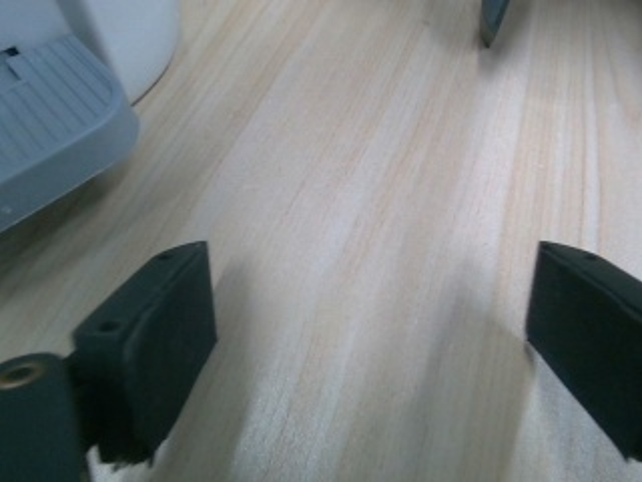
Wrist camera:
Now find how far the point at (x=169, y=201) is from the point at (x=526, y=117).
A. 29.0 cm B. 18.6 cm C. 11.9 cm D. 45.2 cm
C.
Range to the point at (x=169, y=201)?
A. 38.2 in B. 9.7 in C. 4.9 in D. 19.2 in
C.
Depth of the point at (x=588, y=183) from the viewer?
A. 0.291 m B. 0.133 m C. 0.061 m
B.
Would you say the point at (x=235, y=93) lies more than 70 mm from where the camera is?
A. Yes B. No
A.
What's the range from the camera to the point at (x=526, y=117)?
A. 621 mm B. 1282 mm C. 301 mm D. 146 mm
D.
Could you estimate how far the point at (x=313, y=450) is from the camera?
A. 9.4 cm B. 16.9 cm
A.
